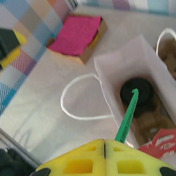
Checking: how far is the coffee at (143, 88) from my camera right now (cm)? approx. 44.0 cm
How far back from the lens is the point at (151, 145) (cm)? approx. 30.9 cm
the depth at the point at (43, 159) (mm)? approx. 626 mm
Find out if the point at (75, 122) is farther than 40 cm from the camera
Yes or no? yes
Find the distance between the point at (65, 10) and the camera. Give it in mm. approx. 958 mm
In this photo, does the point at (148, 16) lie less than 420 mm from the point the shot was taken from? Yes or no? no
